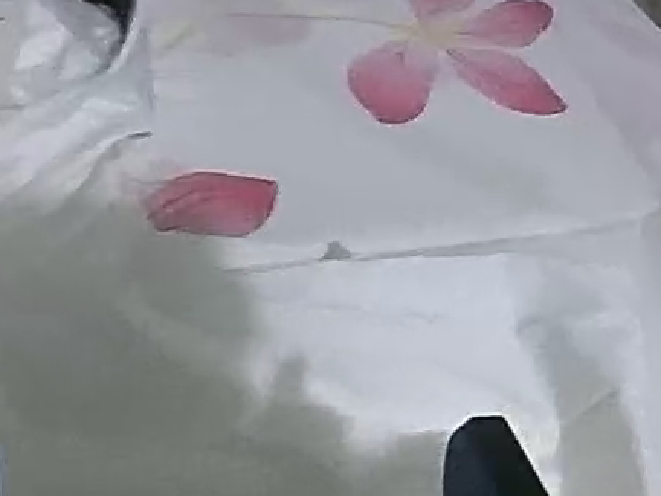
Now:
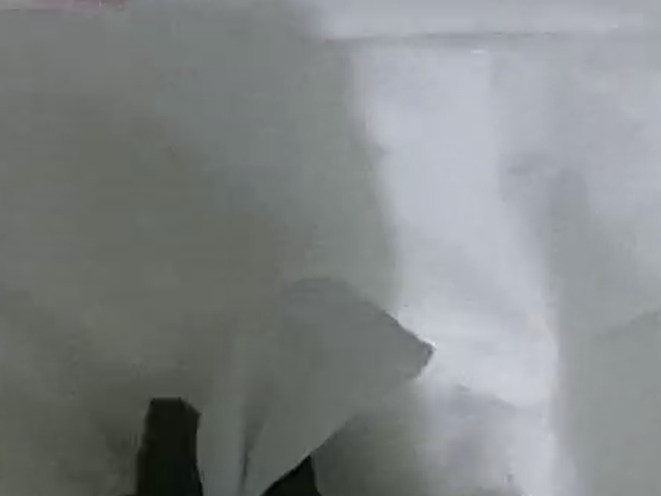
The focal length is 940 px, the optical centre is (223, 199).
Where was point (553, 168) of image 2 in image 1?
[535, 327]
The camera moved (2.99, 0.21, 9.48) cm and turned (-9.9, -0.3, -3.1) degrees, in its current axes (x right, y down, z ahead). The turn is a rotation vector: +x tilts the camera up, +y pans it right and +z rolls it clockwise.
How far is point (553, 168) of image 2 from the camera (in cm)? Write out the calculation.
In image 1: (535, 327)
Lens distortion: too large to triangulate
Estimated depth ≈ 15.7 cm
